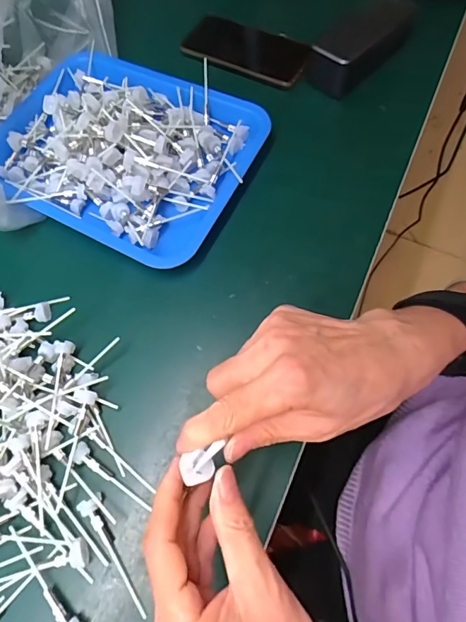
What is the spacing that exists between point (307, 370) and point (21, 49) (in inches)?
22.82

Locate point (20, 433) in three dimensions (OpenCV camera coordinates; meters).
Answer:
(-0.175, 0.099, 0.348)

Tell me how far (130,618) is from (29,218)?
0.354 meters

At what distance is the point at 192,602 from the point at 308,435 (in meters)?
0.099

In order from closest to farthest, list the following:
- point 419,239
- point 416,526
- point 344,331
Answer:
point 344,331 → point 416,526 → point 419,239

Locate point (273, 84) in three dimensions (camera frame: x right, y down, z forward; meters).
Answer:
(0.050, -0.281, 0.505)

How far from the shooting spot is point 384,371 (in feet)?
0.835

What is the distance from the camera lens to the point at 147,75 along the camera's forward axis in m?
0.481

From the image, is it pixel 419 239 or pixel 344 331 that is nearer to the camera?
pixel 344 331

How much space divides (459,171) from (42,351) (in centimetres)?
119.0

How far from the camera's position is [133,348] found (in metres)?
0.385

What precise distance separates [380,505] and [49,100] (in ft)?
1.635

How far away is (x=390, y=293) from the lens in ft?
4.304

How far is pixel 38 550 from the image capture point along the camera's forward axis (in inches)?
13.11

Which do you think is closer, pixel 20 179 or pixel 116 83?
pixel 20 179

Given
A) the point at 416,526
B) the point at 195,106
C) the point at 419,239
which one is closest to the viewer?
the point at 416,526

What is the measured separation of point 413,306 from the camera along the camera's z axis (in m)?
0.309

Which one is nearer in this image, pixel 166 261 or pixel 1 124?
pixel 166 261

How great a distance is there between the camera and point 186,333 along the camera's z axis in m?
0.397

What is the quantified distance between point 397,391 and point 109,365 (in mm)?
237

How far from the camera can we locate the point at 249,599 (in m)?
0.224

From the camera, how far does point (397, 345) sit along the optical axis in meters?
0.268

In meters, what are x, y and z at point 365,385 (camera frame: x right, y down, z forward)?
(0.071, 0.039, 0.249)
